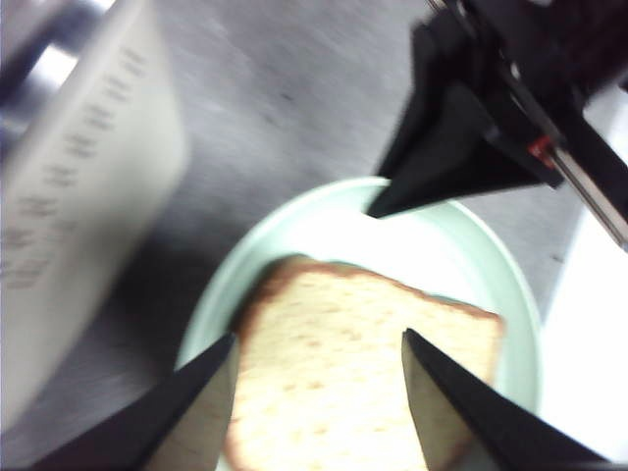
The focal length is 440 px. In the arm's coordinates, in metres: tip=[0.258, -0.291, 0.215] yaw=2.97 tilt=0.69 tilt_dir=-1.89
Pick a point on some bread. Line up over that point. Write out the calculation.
Bread: pixel (334, 412)
Going straight down, the gripper lands at: (305, 357)
Offset right in the picture ≈ 0.013 m
Offset up in the picture ≈ -0.021 m
Picture right, in the arm's axes = (cos(yaw), sin(yaw)) = (cos(2.97), sin(2.97)) = (-0.985, 0.171)
Picture up, in the arm's axes = (-sin(yaw), cos(yaw)) = (-0.171, -0.985)
Move = offset right · picture right + offset up · picture up = 0.013 · (-0.985, 0.171) + (-0.021) · (-0.171, -0.985) = (-0.009, 0.023) m
New position = tip + move = (0.258, -0.291) + (-0.009, 0.023) = (0.249, -0.268) m
Length of the move = √((-0.009)² + 0.023²) = 0.025 m
Lined up already (within 0.02 m)? 0.025 ≥ 0.02, so no
